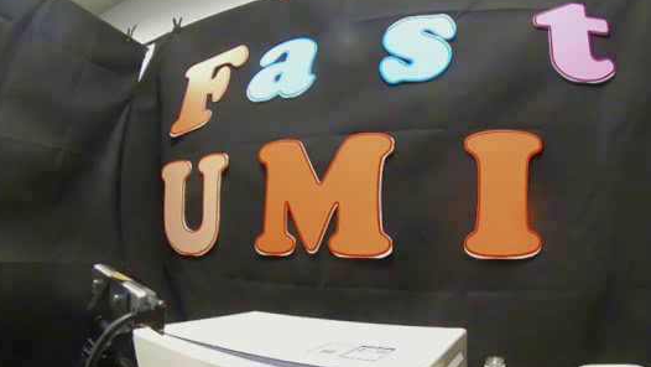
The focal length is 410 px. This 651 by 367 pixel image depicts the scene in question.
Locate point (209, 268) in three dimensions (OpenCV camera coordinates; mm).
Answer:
(-333, 238, 1027)

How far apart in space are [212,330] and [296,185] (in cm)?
48.1

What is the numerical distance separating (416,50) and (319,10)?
0.385m

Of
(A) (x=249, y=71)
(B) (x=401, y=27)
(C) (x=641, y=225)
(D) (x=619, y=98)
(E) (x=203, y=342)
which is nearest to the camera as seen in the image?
(E) (x=203, y=342)

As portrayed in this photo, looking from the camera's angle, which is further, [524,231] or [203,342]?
[524,231]

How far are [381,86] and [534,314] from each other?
674 mm

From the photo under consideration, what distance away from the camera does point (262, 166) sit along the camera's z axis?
1009 mm

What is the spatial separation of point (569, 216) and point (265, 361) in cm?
62.8

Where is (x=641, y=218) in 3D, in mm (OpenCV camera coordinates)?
(607, 62, 578)

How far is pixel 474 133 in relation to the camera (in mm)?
781

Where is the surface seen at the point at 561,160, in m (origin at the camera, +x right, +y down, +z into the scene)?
(0.466, -0.065, 0.685)

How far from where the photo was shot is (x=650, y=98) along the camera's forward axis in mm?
621

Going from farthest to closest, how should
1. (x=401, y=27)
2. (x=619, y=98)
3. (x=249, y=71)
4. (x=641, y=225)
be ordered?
(x=249, y=71) > (x=401, y=27) > (x=619, y=98) > (x=641, y=225)

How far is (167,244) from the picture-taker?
1.113 meters

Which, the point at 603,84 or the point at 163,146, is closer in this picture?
the point at 603,84

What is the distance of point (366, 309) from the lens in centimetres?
80.0

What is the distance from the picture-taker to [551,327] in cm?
61.5

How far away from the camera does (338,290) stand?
0.839 meters

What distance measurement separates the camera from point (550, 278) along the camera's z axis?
64.1 centimetres

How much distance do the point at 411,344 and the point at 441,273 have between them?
334 millimetres

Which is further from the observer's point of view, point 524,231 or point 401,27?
point 401,27

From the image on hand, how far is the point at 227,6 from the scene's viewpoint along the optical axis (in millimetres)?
1563

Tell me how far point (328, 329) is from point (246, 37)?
102.8 cm
